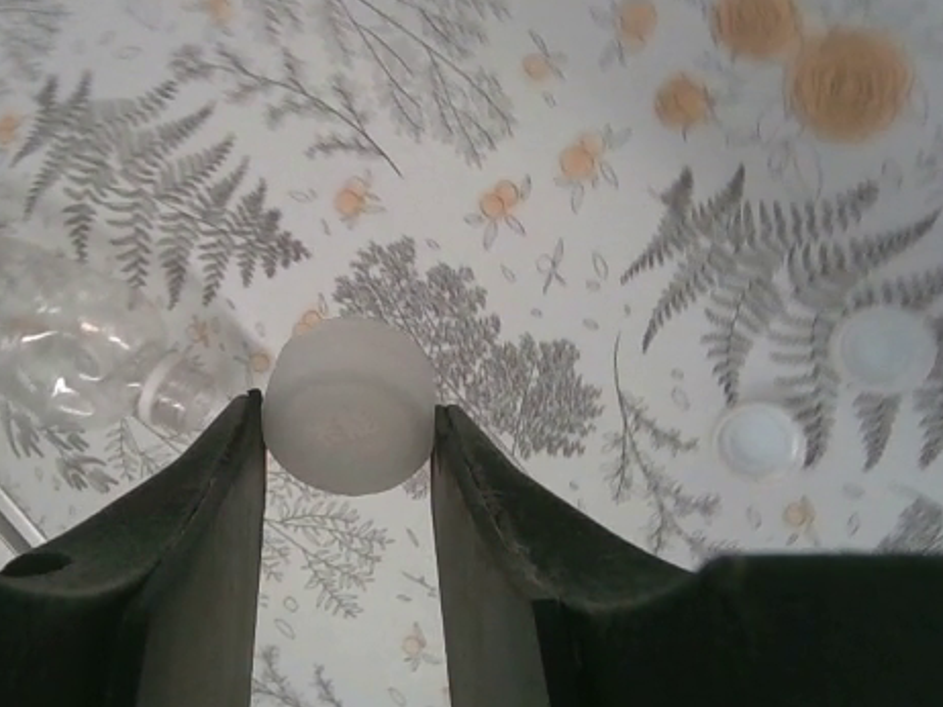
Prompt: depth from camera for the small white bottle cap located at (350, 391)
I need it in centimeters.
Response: 13.9 cm

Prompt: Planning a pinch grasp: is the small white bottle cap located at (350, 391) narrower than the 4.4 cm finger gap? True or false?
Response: true

